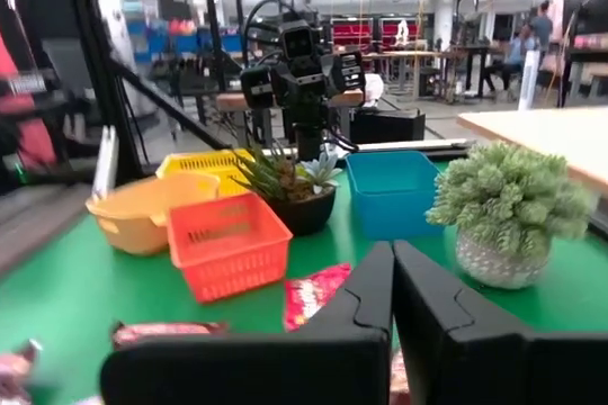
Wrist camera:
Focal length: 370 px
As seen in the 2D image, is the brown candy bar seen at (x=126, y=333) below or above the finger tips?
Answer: In the 2D image, the brown candy bar seen at (x=126, y=333) is below the finger tips.
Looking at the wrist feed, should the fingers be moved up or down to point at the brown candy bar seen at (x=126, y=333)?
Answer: Down, as the camera sees it.
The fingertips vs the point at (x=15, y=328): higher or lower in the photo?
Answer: The fingertips are higher in the photo.
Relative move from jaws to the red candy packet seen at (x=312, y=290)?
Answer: 51 millimetres left, 155 millimetres down and 212 millimetres forward from the fingertips.
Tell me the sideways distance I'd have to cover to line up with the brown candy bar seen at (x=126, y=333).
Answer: Approximately 202 millimetres left.
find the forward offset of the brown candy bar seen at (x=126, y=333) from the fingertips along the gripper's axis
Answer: 151 millimetres in the pointing direction.
